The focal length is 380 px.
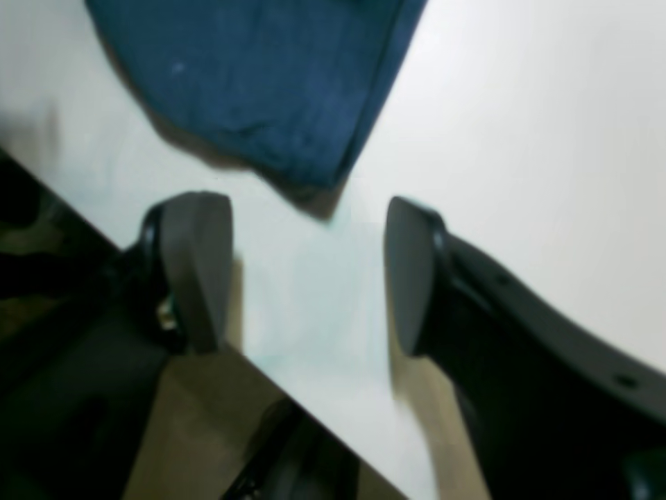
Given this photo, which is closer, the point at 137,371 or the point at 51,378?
the point at 51,378

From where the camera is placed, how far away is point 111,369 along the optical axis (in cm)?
6.8

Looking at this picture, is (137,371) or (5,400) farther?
(137,371)

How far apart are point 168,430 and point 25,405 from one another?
95.6cm

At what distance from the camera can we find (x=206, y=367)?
85.1 centimetres

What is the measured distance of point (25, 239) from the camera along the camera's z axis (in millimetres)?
874

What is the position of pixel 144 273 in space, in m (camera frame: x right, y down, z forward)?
(-0.040, 0.005, 0.078)

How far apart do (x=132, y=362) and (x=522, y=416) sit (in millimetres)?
73

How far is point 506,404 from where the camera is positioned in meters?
0.069

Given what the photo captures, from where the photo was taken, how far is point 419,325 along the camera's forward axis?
0.090 meters

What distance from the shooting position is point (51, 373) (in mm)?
54

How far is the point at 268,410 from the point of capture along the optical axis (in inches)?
32.53

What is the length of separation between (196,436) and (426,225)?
0.931m

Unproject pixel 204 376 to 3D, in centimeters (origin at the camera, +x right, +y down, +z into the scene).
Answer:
(-29.5, 28.8, 85.0)

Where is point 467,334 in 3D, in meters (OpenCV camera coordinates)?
(0.027, 0.017, 0.079)

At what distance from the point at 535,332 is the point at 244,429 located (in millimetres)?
890

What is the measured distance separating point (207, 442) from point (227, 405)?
0.316ft

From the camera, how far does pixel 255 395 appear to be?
834 millimetres

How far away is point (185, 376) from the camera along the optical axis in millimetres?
855
